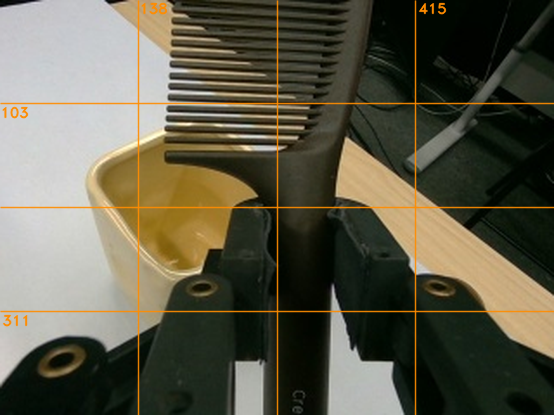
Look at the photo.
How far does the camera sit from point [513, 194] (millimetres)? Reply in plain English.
The scene depth at point [513, 194] is 1399 millimeters.

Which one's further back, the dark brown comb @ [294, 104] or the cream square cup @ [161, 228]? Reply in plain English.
Of the dark brown comb @ [294, 104] and the cream square cup @ [161, 228], the camera is farther from the cream square cup.

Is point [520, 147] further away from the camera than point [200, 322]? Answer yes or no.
Yes.

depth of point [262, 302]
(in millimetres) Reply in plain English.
Looking through the camera, point [262, 302] is about 76 millimeters away.

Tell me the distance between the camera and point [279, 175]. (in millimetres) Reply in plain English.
From the viewpoint of this photo, point [279, 175] is 94 millimeters away.

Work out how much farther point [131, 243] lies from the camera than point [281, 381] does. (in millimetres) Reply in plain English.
Behind point [281, 381], at a greater camera distance, sits point [131, 243], by 57 millimeters.

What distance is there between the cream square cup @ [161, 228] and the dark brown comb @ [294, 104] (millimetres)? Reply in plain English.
Measured point to point, the cream square cup @ [161, 228] and the dark brown comb @ [294, 104] are 192 millimeters apart.

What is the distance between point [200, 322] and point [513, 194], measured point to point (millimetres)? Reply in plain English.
In the real scene, point [200, 322] and point [513, 194] are separated by 1604 millimeters, point to point.

